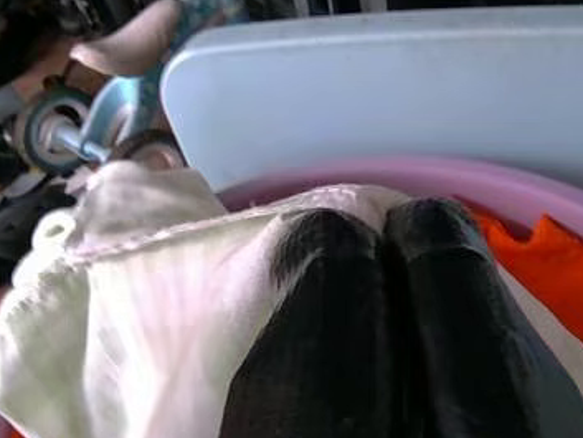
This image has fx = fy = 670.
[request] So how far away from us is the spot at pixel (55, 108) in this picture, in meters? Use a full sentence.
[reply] The estimated depth of the spot at pixel (55, 108) from the camera is 1.295 meters.
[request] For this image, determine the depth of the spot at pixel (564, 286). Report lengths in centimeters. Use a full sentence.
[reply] The distance between the lens and the spot at pixel (564, 286) is 28.8 centimeters.
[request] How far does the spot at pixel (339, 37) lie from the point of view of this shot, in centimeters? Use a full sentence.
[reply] The camera is separated from the spot at pixel (339, 37) by 33.3 centimeters.
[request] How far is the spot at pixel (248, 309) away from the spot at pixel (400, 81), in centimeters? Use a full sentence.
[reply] The spot at pixel (248, 309) and the spot at pixel (400, 81) are 24.5 centimeters apart.
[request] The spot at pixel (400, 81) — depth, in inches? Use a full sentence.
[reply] The distance from the camera to the spot at pixel (400, 81) is 13.2 inches.
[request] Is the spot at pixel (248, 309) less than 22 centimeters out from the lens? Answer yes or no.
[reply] yes
